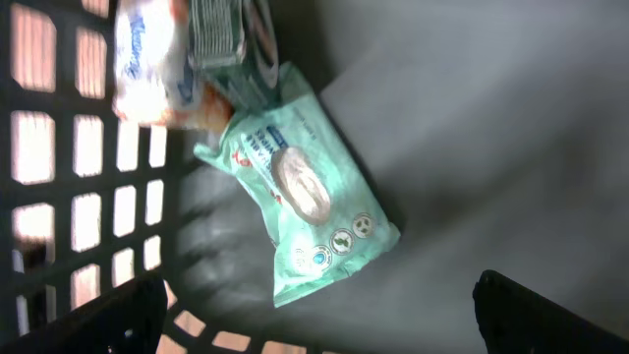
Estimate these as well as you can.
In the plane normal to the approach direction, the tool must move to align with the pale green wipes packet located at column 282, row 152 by two centimetres left and one centimetre up.
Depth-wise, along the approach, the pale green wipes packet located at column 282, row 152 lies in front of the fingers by nine centimetres.
